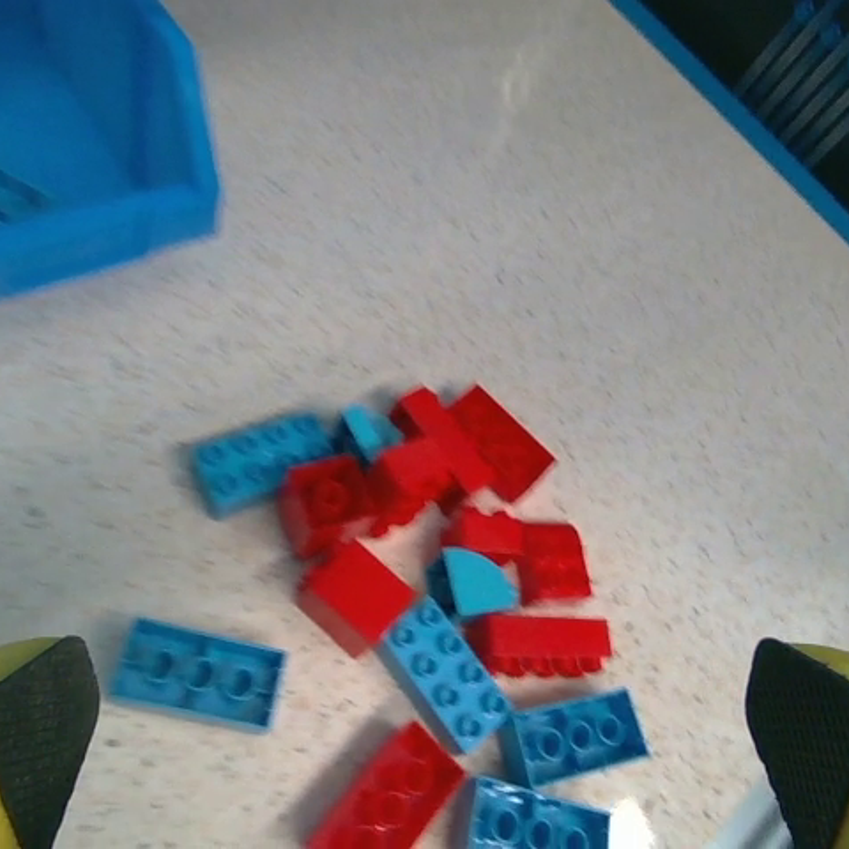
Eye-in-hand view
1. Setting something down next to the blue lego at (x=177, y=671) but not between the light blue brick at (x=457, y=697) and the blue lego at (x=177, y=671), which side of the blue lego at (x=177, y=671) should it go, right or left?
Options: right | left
left
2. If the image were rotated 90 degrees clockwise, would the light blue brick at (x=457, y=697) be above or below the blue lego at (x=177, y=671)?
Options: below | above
below
